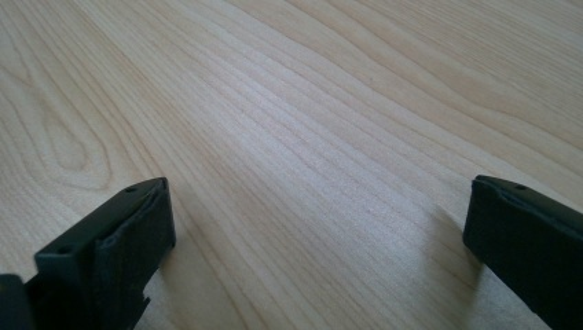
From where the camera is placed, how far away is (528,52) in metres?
0.133

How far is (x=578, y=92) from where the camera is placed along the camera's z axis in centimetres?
12.2

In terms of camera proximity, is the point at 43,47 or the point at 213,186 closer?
the point at 213,186

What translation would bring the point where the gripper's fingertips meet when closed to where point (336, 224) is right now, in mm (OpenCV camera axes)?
(6, 13, -15)

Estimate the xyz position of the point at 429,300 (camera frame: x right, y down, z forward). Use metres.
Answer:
(0.041, 0.040, 0.087)

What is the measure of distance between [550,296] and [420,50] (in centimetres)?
10.7

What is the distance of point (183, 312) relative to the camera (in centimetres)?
8.6

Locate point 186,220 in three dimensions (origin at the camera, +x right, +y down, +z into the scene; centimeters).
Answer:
(-3.5, 1.8, 9.8)

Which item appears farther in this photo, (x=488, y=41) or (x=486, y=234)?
(x=488, y=41)

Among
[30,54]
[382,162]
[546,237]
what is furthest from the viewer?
[30,54]

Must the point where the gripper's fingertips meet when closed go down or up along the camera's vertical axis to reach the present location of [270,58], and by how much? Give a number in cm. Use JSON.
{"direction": "up", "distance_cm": 5.3}

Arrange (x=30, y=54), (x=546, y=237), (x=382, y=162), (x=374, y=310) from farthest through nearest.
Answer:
(x=30, y=54) → (x=382, y=162) → (x=374, y=310) → (x=546, y=237)

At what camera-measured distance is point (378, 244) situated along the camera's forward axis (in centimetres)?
9.5

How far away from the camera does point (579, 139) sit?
11.2cm

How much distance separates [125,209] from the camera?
0.063m

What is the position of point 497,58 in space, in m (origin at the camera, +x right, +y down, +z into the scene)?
(0.091, -0.047, 0.131)

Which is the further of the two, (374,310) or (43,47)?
(43,47)

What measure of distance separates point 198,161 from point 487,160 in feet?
0.345

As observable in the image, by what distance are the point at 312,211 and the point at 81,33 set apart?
0.448 feet

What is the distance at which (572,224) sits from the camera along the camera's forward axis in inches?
2.28

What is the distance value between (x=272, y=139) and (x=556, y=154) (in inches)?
4.12

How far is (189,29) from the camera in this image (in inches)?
5.51

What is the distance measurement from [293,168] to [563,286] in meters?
0.075

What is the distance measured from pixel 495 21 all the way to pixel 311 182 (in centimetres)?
12.4

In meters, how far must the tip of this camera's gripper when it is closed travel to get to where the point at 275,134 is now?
0.023

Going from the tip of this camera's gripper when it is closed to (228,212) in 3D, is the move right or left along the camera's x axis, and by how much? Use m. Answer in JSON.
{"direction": "left", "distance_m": 0.029}

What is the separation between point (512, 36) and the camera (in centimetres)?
13.8
